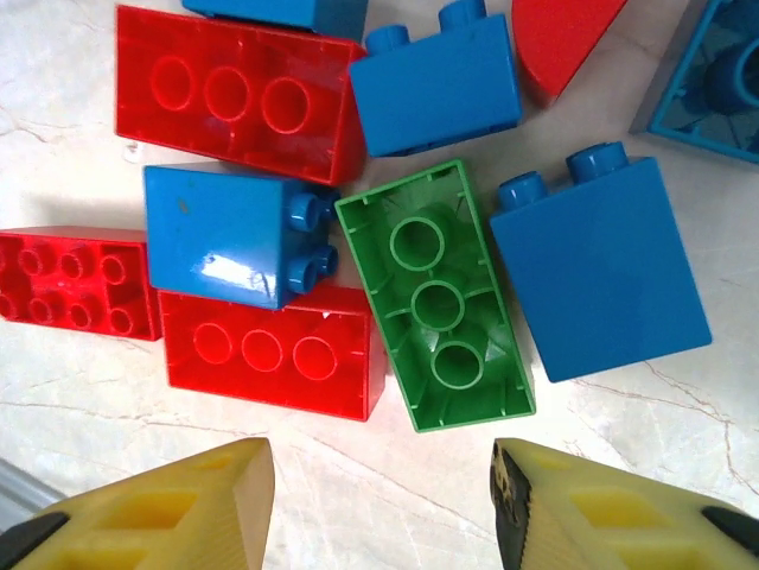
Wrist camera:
- Across the image, toward the red lego at x=235, y=92, which way does the blue lego at x=594, y=254 need to go? Left or right?
- Left
- Which direction, right or left, would a robot push the blue lego at x=594, y=254 to get it to the blue brick at x=238, y=236?
- Left
- Relative to the photo, should the blue lego at x=594, y=254 be pushed down or up so it arrives at the red lego at x=235, y=92?
- Up
- Going by the picture alone, is the blue brick at x=238, y=236 up or down from the red lego at x=235, y=92? One word.
- Down
